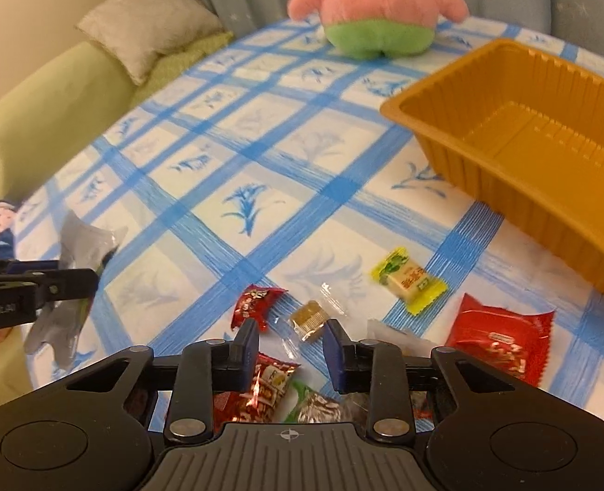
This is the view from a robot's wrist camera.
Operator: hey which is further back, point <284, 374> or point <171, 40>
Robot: Point <171, 40>.
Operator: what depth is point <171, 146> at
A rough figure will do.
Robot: 42 cm.
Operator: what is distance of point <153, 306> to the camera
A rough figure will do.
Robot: 26 cm.
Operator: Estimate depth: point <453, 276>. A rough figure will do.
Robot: 22 cm.
